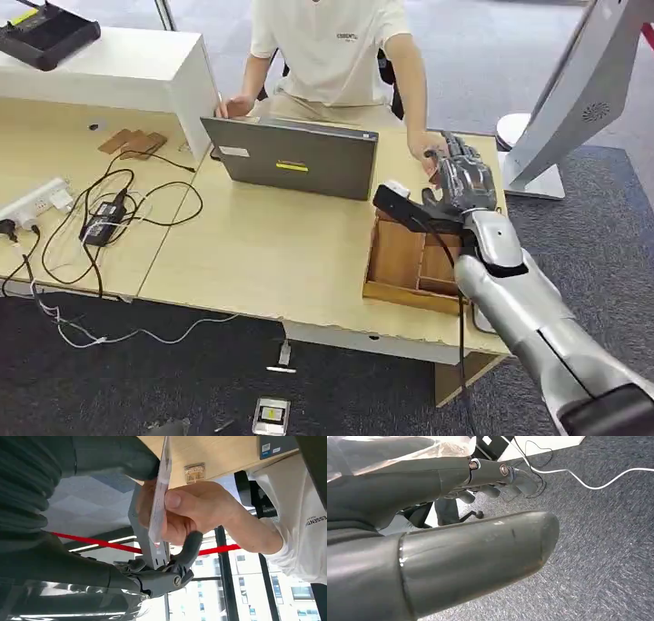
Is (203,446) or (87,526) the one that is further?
(87,526)

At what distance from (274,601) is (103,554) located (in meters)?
3.462

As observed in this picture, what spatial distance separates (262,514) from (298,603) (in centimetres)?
290.3

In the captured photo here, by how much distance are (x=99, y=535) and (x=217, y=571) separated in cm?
280.5

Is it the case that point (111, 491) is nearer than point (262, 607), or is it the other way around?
point (111, 491)

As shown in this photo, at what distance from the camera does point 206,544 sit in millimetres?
4131

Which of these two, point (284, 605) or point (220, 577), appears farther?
point (220, 577)

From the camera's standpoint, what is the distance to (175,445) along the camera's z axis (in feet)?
1.273

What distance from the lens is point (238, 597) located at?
3.335 m

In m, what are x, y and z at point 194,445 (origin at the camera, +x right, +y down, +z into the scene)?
(0.073, -0.194, 0.394)

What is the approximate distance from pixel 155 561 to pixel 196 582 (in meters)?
3.006

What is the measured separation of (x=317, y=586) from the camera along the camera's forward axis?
258.9 centimetres

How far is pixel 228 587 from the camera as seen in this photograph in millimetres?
3357

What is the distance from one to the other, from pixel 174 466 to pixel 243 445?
0.571 ft

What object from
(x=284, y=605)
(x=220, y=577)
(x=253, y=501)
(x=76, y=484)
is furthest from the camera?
(x=220, y=577)

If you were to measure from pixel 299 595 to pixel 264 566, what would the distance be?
26.57 inches

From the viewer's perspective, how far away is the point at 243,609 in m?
3.235

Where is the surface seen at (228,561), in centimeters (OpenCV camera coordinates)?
(137.7, 69.7, 356.7)

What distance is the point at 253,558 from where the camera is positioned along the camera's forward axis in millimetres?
3409

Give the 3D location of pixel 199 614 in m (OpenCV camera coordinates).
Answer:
(0.780, 1.893, 3.696)

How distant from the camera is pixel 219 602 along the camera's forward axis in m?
3.572

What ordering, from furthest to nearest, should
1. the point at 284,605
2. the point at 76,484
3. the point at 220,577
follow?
the point at 220,577 > the point at 284,605 > the point at 76,484

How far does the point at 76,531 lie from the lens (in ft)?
11.751
